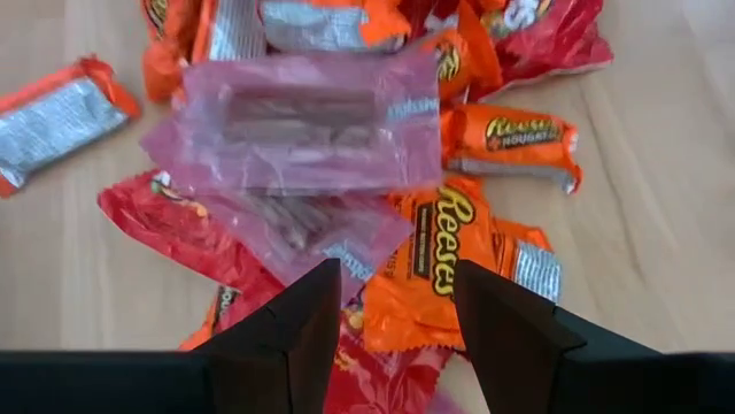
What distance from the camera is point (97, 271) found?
169 millimetres

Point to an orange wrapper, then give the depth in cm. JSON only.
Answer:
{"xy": [427, 270], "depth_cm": 14.6}

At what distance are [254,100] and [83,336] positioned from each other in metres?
0.129

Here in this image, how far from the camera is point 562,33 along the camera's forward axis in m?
0.170

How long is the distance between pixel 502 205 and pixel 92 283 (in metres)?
0.192

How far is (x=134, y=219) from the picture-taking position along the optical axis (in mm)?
157

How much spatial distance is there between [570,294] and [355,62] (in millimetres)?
138

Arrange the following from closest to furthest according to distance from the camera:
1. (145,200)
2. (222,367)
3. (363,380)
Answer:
(222,367) < (363,380) < (145,200)

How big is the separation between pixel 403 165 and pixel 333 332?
0.250 feet

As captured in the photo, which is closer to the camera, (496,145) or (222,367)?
(222,367)

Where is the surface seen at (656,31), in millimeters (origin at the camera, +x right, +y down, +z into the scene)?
(151, -95, 195)

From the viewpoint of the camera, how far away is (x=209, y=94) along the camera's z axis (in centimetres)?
16.0

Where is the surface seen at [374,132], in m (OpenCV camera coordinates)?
(0.002, -0.031, 0.150)

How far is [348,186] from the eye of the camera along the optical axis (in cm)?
14.7

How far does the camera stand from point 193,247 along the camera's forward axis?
0.150 meters

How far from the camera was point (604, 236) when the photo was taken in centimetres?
17.0

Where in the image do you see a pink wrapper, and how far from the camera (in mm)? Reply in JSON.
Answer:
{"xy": [301, 121], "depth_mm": 154}

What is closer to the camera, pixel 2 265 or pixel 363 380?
pixel 363 380

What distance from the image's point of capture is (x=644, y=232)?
0.170 meters
